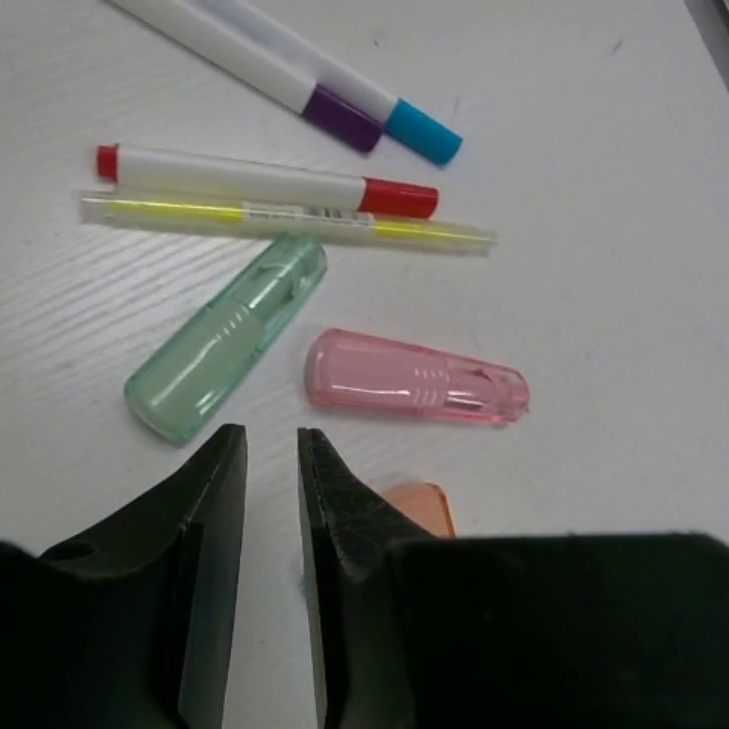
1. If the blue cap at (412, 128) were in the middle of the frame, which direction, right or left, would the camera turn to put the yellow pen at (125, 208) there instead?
left
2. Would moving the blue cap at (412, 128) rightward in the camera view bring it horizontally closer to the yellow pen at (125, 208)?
no
